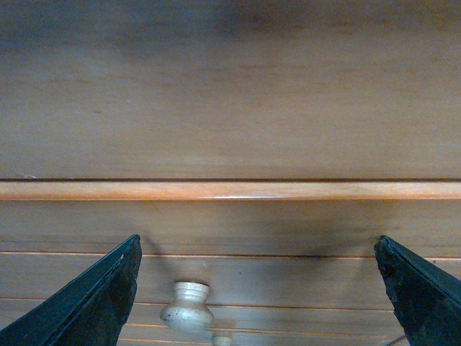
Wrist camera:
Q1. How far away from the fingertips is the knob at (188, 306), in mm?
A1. 50 millimeters

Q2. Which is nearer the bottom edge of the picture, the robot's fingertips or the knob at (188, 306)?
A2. the knob at (188, 306)

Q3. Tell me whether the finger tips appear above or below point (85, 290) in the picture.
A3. above

